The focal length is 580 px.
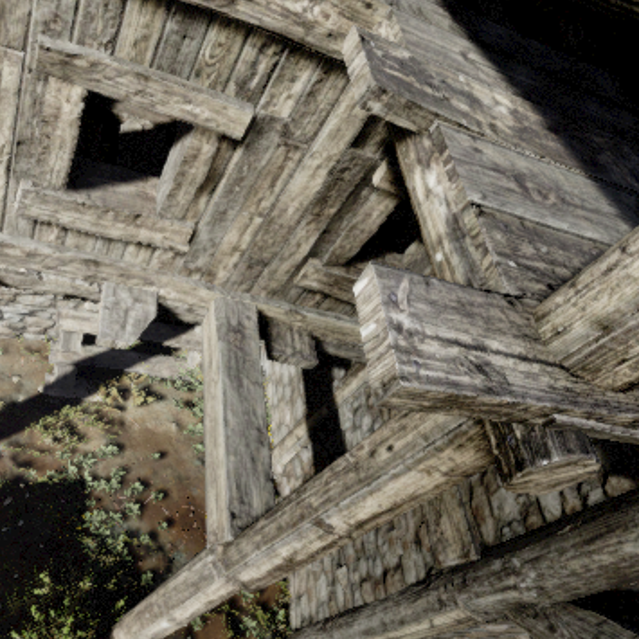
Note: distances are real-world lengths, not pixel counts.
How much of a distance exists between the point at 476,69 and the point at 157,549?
656 cm

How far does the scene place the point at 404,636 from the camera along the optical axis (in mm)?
5540

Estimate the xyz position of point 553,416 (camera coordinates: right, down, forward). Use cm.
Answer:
(74, 33, 200)

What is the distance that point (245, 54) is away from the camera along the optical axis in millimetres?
3642

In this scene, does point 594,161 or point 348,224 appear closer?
point 594,161

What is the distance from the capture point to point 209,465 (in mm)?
4560

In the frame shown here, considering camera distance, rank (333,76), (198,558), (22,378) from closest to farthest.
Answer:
(333,76) → (198,558) → (22,378)

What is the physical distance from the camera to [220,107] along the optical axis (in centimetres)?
379

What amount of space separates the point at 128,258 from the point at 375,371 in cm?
359

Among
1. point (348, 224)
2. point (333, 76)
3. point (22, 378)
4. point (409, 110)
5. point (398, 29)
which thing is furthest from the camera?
point (22, 378)

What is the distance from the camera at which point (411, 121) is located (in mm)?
2875

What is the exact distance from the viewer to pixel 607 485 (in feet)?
14.1

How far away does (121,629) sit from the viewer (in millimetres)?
5735

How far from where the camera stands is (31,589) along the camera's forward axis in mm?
6291

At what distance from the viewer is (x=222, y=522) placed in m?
4.11

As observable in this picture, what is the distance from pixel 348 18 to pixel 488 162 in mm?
1334

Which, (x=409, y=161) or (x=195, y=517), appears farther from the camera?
(x=195, y=517)

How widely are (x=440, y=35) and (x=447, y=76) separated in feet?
1.79

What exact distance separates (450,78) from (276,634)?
6.73 metres

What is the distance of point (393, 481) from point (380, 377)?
44.4 inches

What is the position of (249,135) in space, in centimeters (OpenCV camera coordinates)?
(-51, -124, 406)

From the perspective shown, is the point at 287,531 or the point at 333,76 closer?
the point at 287,531

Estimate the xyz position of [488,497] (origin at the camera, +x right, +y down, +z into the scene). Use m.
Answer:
(1.40, 1.55, 5.11)
